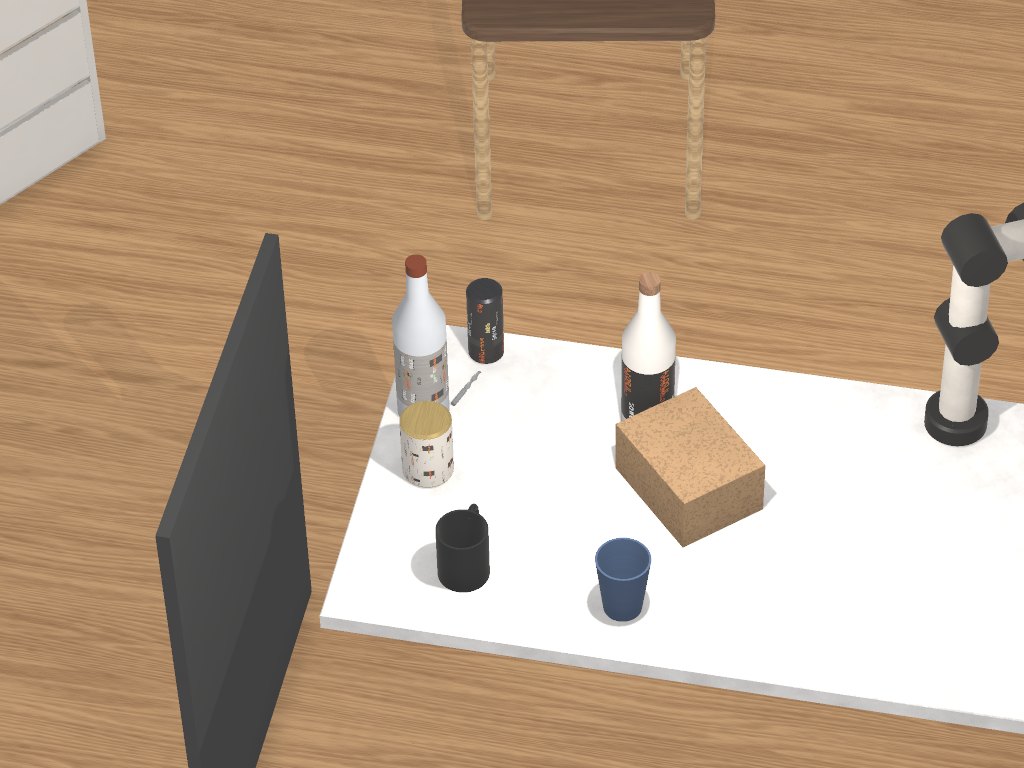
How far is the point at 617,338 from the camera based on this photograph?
19.803 ft

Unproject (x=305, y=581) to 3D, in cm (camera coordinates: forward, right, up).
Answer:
(559.0, -33.7, -32.3)

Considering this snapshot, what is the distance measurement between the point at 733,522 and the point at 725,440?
4.63 inches

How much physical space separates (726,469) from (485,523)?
1.141 ft

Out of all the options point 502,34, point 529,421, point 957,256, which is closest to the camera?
point 957,256

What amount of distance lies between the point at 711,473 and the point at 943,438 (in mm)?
374

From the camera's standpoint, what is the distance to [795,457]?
490.8cm

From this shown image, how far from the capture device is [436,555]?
188.72 inches

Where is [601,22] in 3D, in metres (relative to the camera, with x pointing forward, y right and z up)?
(5.916, 0.155, 0.625)

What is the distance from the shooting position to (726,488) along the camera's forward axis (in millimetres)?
4758

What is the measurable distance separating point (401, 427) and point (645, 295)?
39.4 centimetres

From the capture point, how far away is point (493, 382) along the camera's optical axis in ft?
16.465

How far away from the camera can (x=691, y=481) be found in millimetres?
4753

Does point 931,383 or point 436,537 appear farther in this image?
point 931,383

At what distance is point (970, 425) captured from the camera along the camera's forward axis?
4897 mm

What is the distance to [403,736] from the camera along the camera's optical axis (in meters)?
5.444

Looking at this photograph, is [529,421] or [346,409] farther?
[346,409]
